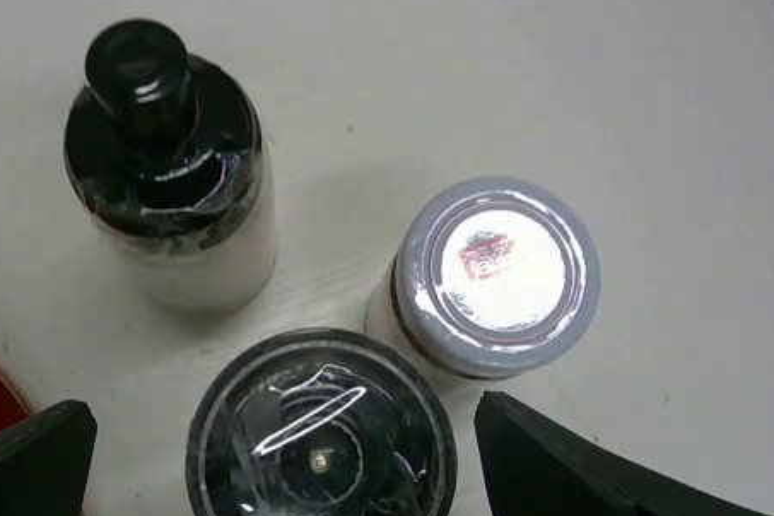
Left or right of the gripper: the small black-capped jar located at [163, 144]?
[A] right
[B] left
[B] left
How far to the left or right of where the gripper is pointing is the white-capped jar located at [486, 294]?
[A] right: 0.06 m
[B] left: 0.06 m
[A] right: 0.06 m
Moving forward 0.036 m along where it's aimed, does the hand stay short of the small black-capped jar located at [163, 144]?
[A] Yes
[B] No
[A] Yes
